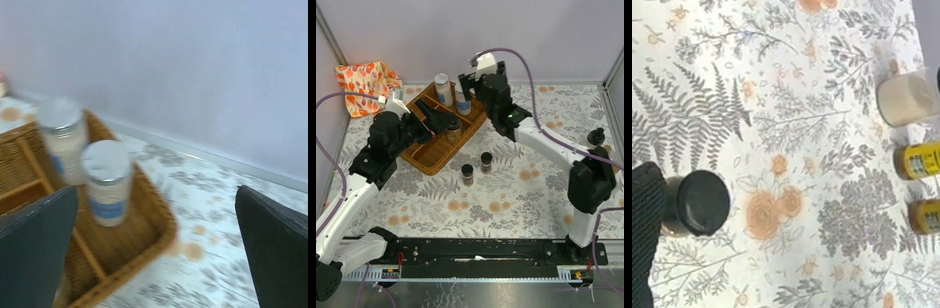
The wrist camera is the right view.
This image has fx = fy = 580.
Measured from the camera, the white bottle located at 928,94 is 67.4 centimeters away.
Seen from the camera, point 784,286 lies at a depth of 55.6 centimeters.
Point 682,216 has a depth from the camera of 36.3 centimeters.
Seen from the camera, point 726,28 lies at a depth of 55.6 centimeters.
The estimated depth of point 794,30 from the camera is 62.9 centimeters.
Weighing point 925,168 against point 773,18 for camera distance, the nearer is point 773,18.
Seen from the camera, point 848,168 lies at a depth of 65.6 centimeters.
